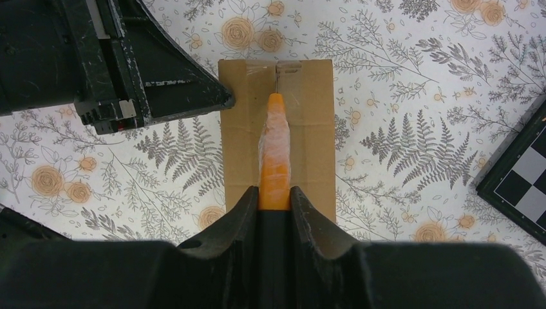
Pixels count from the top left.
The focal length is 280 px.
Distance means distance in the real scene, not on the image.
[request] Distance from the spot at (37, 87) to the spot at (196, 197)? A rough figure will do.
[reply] About 23 cm.
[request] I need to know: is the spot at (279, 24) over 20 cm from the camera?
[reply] Yes.
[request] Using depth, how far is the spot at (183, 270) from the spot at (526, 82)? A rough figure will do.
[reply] About 48 cm.
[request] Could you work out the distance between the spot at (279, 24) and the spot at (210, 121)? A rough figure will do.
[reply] About 15 cm.
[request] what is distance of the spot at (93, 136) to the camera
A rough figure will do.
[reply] About 35 cm.
